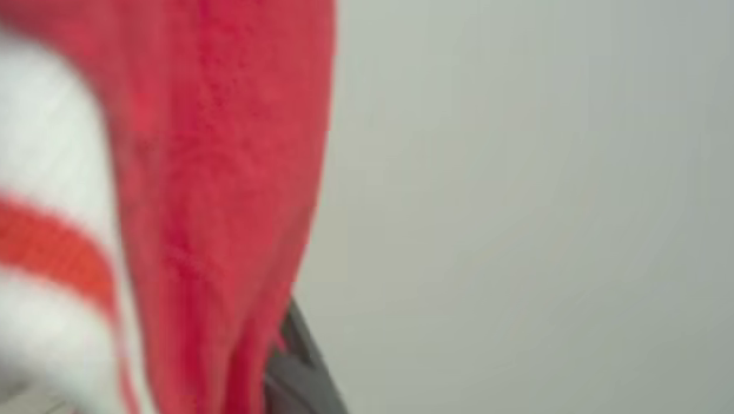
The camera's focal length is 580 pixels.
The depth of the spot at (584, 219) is 55 cm.
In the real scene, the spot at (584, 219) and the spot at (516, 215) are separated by 5 cm, point to point.
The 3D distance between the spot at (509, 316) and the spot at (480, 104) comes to 21 cm.
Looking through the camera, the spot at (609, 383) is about 59 cm away.
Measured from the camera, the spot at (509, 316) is 60 cm away.
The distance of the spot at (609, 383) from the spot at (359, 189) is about 30 cm.
